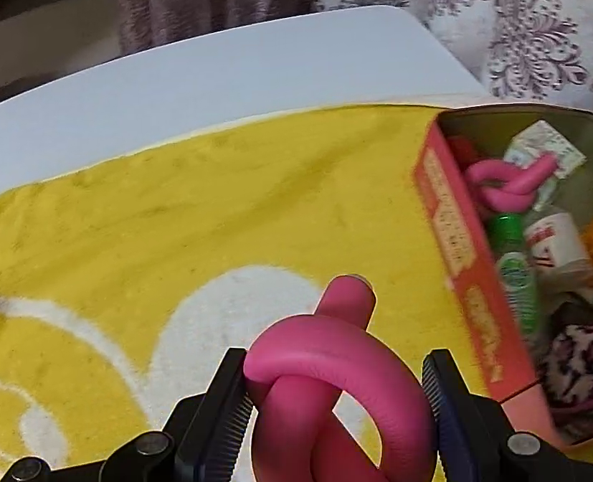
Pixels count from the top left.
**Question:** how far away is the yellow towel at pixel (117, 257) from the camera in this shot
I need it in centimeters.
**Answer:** 30.1

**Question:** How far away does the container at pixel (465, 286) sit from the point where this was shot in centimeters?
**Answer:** 26.7

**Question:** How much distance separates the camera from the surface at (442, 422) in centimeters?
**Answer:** 8.8

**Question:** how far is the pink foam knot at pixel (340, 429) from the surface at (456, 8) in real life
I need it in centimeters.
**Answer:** 46.9

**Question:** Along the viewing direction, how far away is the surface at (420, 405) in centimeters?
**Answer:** 9.1

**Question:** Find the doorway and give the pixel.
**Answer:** Doorway not found.

